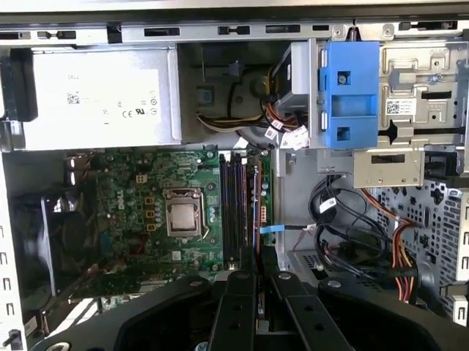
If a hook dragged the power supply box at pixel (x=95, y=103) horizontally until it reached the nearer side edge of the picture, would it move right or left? Left.
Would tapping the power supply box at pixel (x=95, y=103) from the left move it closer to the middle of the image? Yes.
